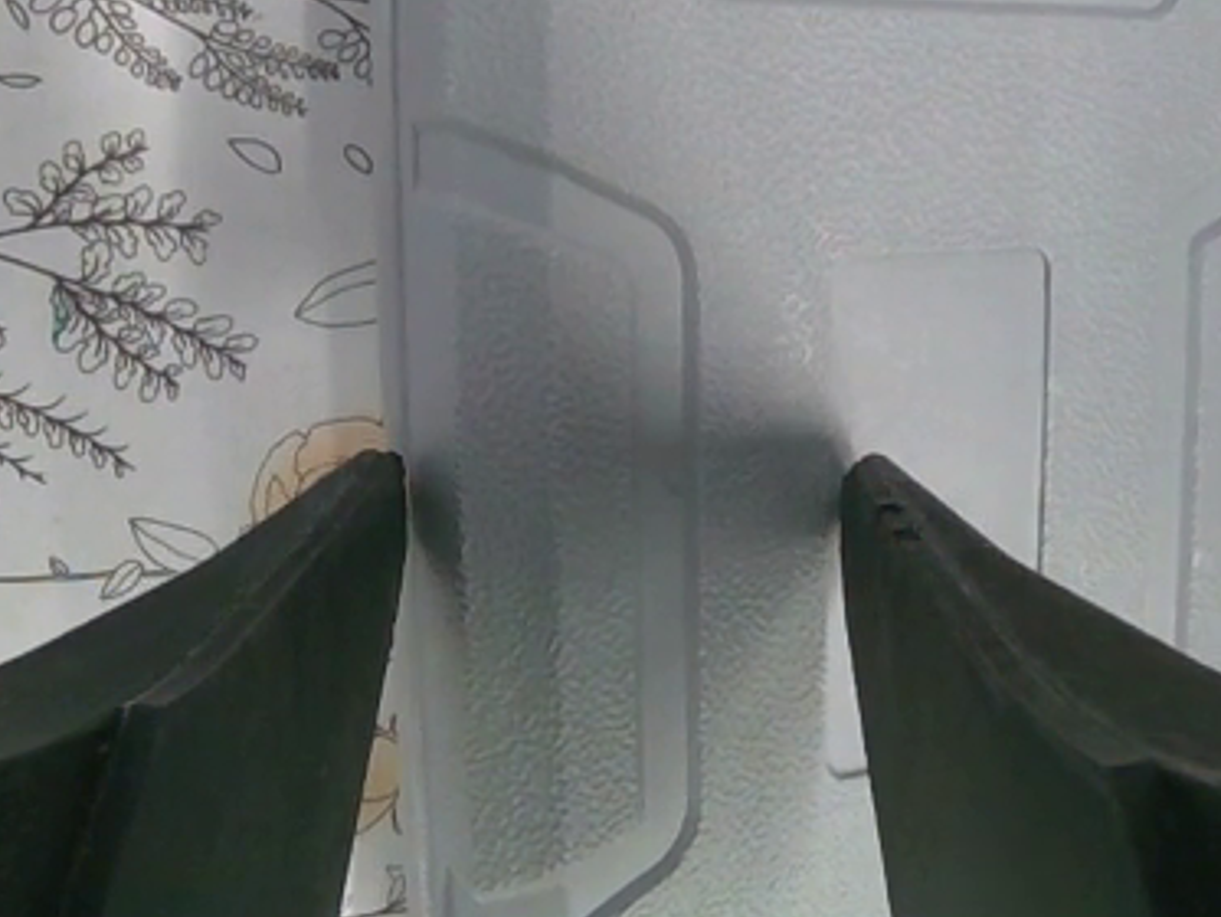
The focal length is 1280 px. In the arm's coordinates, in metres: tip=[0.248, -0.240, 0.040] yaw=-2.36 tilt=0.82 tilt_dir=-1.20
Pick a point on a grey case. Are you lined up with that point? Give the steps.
Grey case: at (829, 14)
Going straight down, the gripper lands at: (613, 487)
Gap right in the image ≈ 0.022 m
Gap up in the image ≈ 0.053 m
Image right, in the arm's axes = (cos(yaw), sin(yaw)) = (cos(-2.36), sin(-2.36)) = (-0.710, -0.704)
Image up, in the arm's axes = (-sin(yaw), cos(yaw)) = (0.704, -0.710)
Move = gap right × image right + gap up × image up = 0.022 × (-0.710, -0.704) + 0.053 × (0.704, -0.710) = (0.022, -0.053) m
Target = tip + move = (0.248, -0.240) + (0.022, -0.053) = (0.270, -0.293) m
Length of the move = √(0.022² + (-0.053)²) = 0.057 m
Lined up (within 0.02 m)? 0.057 ≥ 0.02, so no
